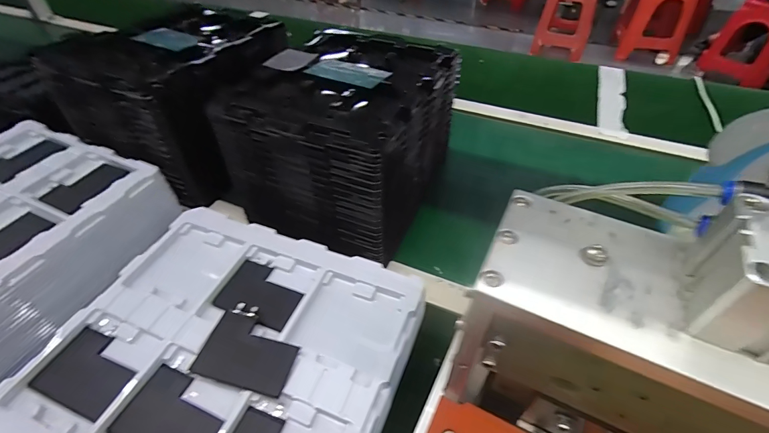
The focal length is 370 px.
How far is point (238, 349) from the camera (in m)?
0.346
